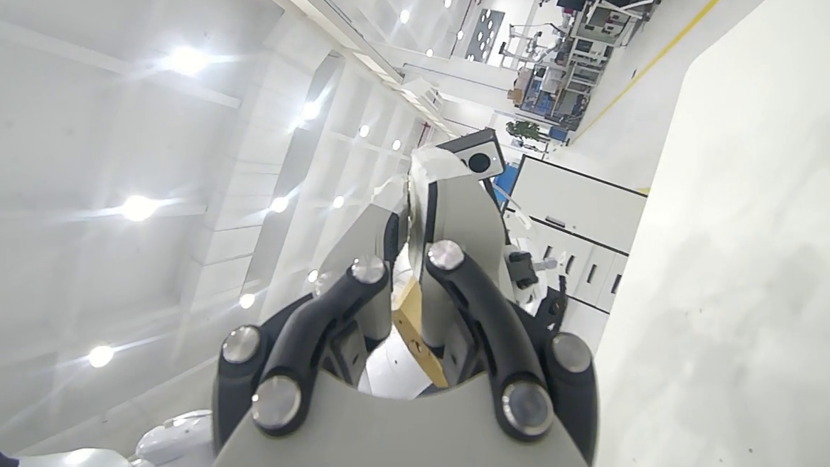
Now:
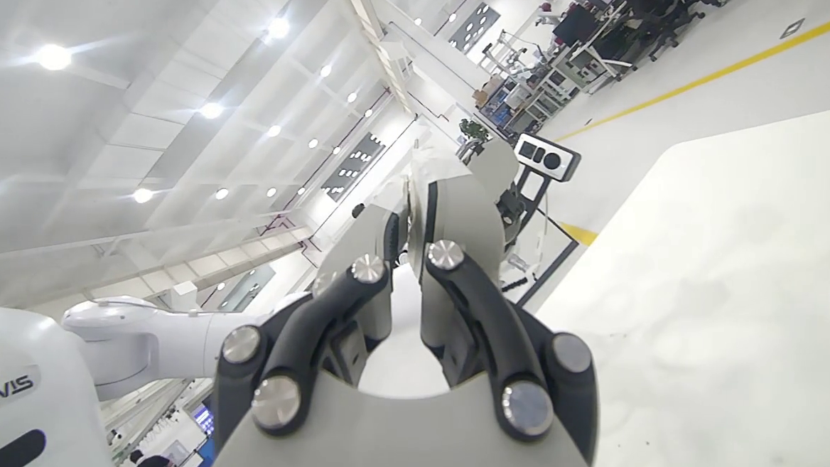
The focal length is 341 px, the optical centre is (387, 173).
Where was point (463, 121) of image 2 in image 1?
[509, 125]
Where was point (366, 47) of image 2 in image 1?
[391, 95]
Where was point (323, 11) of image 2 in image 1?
[343, 80]
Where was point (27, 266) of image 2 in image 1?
[168, 396]
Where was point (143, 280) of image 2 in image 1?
hidden
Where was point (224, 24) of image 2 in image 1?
[263, 127]
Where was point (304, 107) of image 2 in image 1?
[358, 170]
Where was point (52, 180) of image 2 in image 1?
[167, 312]
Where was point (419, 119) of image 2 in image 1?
hidden
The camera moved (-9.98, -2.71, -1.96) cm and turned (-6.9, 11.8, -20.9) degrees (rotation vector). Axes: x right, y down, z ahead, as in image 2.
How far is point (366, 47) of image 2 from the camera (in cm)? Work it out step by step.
Same point in image 1: (391, 95)
Lens distortion: small
With the camera's turn undone = (391, 95) rotated by (6.9, -11.8, 20.9) degrees = (357, 44)
Parallax in x = 357 - 366 = -9 px, too small to triangulate
Estimated depth ~ 538.0 cm
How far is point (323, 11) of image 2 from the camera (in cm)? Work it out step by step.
Same point in image 1: (343, 80)
Lens distortion: small
With the camera's turn undone = (343, 80) rotated by (6.9, -11.8, 20.9) degrees = (314, 6)
Parallax in x = 314 - 323 = -9 px, too small to triangulate
Estimated depth ~ 407.4 cm
